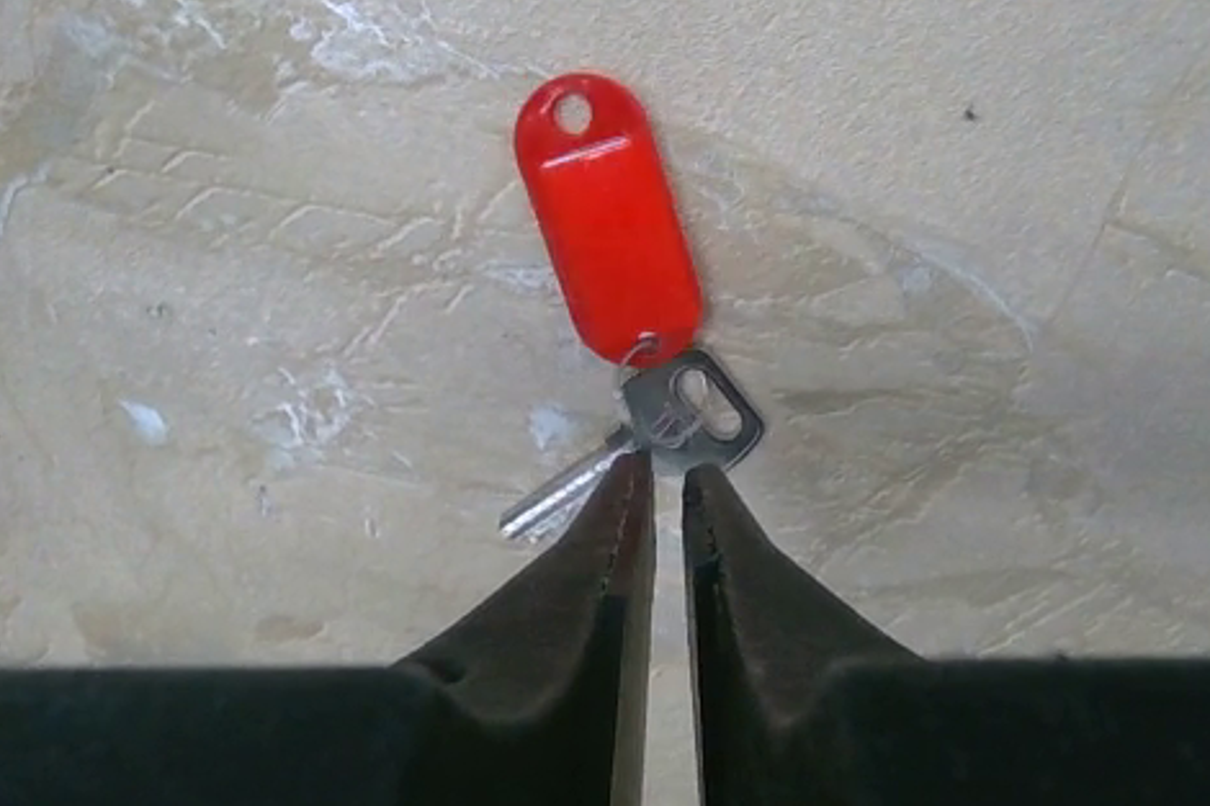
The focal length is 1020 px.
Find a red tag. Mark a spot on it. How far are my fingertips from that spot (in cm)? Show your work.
Where the fingertips would meet: pixel (660, 489), depth ≈ 15.0 cm
Red tag: pixel (585, 148), depth ≈ 15.7 cm
Ahead = object depth − fingertip depth = 15.7 − 15.0 = 0.7 cm
Right of the fingertips ≈ -1.2 cm
Down from the fingertips ≈ -5.2 cm
Straight-line distance = √(ahead² + right² + down²) = √(0.7² + (-1.2)² + (-5.2)²) = 5.4 cm
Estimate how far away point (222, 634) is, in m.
0.202
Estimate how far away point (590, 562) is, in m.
0.103
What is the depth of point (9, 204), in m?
0.173
